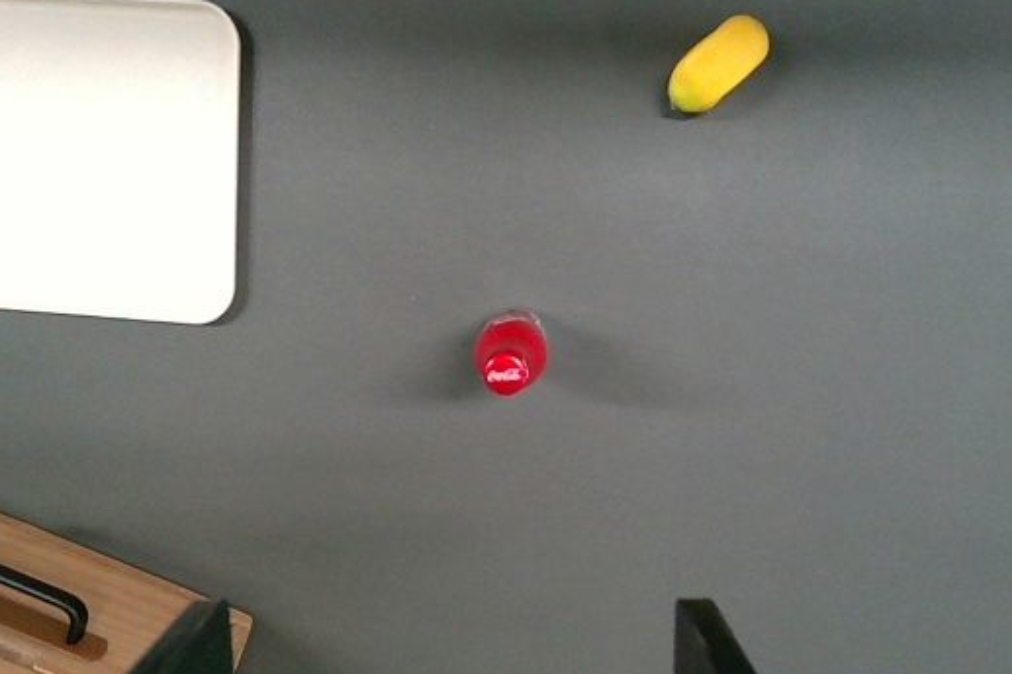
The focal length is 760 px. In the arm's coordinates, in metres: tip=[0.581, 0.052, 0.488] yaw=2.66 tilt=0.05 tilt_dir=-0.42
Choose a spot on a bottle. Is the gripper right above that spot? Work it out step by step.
Bottle: pixel (511, 347)
Going straight down, the gripper lands at: (505, 374)
Offset right in the picture ≈ 0.003 m
Offset up in the picture ≈ 0.014 m
Picture right, in the arm's axes = (cos(yaw), sin(yaw)) = (cos(2.66), sin(2.66)) = (-0.886, 0.463)
Picture up, in the arm's axes = (-sin(yaw), cos(yaw)) = (-0.463, -0.886)
Move = offset right × picture right + offset up × picture up = 0.003 × (-0.886, 0.463) + 0.014 × (-0.463, -0.886) = (-0.009, -0.011) m
Target = tip + move = (0.581, 0.052) + (-0.009, -0.011) = (0.572, 0.041) m
Length of the move = √((-0.009)² + (-0.011)²) = 0.014 m
Lined up (within 0.02 m)? 0.014 < 0.02, so yes
